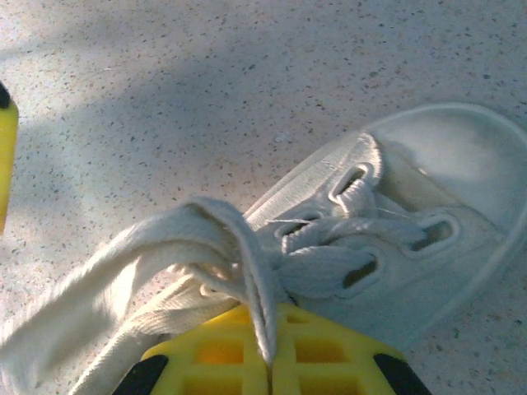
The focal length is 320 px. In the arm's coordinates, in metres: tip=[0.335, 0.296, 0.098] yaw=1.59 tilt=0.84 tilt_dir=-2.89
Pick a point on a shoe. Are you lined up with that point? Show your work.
Shoe: at (384, 230)
Spot straight below the gripper: (309, 319)
Gap right in the picture ~ 0.038 m
Gap up in the picture ~ 0.029 m
Picture right, in the arm's axes = (cos(yaw), sin(yaw)) = (cos(1.59), sin(1.59)) = (-0.019, 1.000)
Picture up, in the arm's axes = (-sin(yaw), cos(yaw)) = (-1.000, -0.019)
Move = gap right * picture right + gap up * picture up = 0.038 * (-0.019, 1.000) + 0.029 * (-1.000, -0.019) = (-0.030, 0.037) m
New position = tip + move = (0.335, 0.296) + (-0.030, 0.037) = (0.305, 0.333) m
Length of the move = sqrt((-0.030)**2 + 0.037**2) = 0.048 m
Lined up (within 0.02 m)? 0.048 >= 0.02, so no
